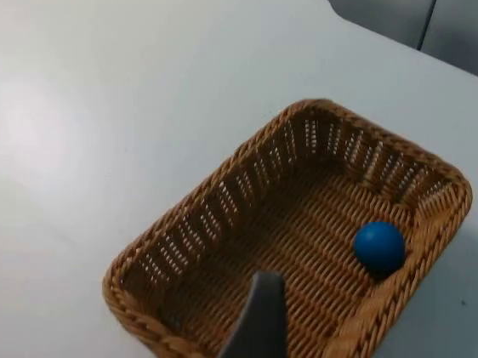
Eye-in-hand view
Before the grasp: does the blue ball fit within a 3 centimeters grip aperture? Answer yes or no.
no
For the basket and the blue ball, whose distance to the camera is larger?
The basket is deeper.
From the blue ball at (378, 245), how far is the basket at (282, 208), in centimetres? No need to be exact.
Around 11 centimeters.
